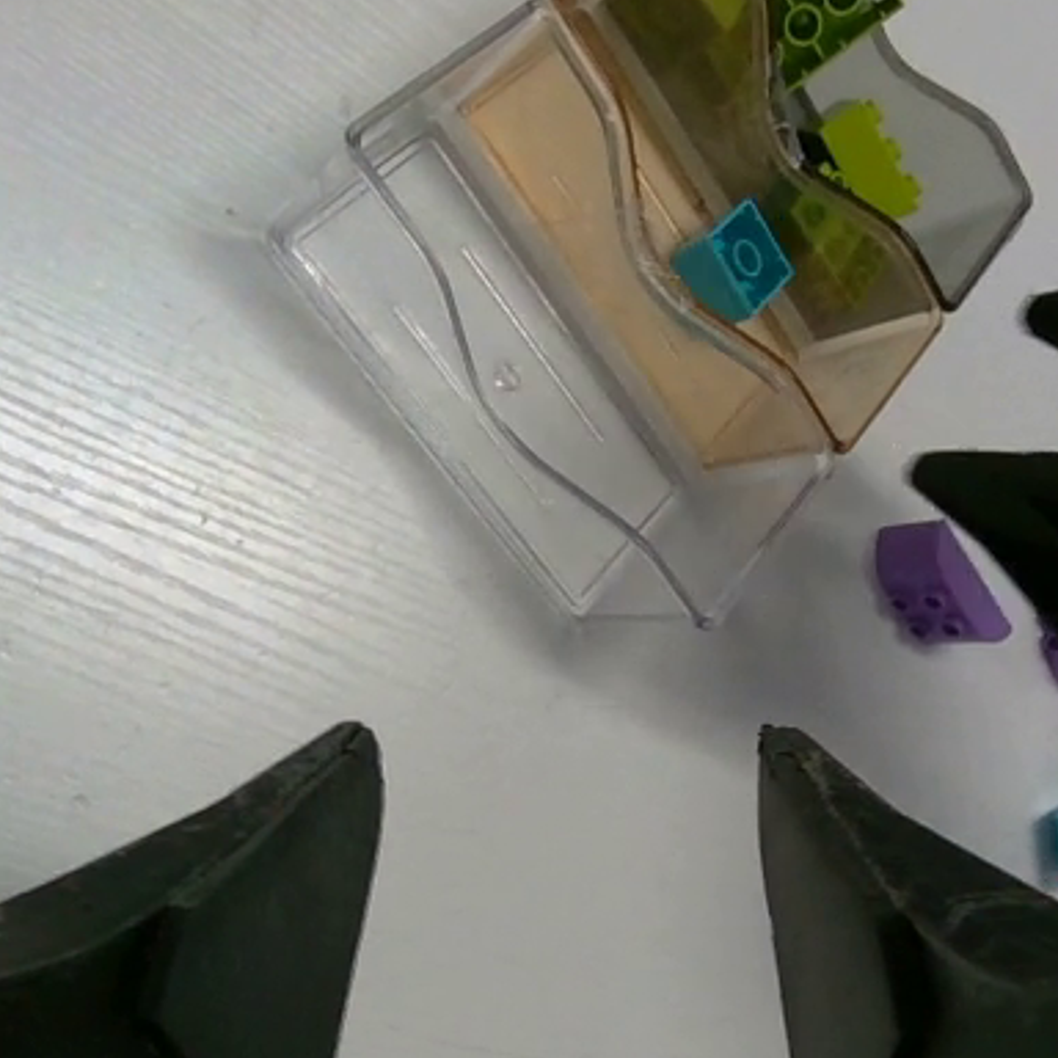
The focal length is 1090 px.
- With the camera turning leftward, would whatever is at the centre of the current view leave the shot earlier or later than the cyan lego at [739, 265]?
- Later
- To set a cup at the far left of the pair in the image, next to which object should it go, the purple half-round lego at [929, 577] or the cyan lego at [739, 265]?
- The cyan lego
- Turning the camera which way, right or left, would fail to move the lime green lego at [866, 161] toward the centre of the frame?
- Left
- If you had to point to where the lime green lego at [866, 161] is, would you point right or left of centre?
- Right
